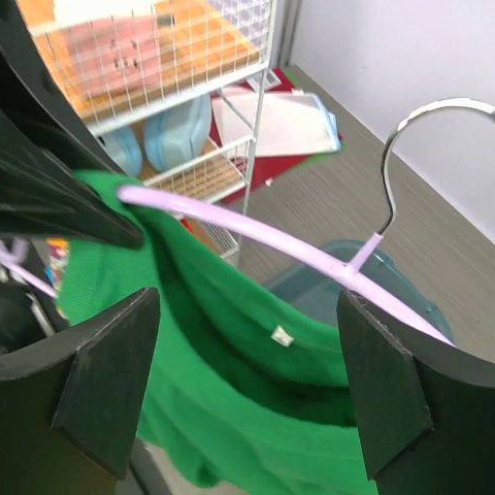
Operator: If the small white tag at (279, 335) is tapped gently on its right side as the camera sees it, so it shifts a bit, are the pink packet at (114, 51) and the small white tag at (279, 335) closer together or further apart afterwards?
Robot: closer together
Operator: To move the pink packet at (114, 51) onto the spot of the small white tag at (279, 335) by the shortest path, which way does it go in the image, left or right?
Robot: right
